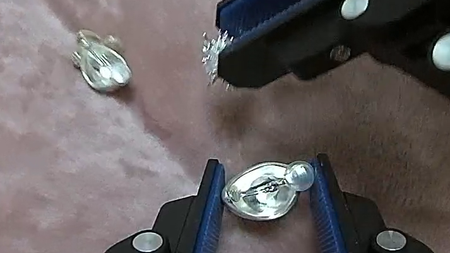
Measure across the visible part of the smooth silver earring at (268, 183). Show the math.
Physical size ≈ 2.0 cm
Edge pixels: (268, 161), (269, 221)
Size in the image = √((269 − 268)² + (221 − 161)²) = 60 px
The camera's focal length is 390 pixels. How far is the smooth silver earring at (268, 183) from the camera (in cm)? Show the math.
Depth = focal length × physical size / size in the image = 390 × 2.0 / 60 = 13.0 cm
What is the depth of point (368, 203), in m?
0.097
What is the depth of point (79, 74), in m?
0.156
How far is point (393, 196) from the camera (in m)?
0.135
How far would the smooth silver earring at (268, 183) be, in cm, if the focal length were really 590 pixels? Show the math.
Depth = focal length × physical size / size in the image = 590 × 2.0 / 60 = 19.7 cm
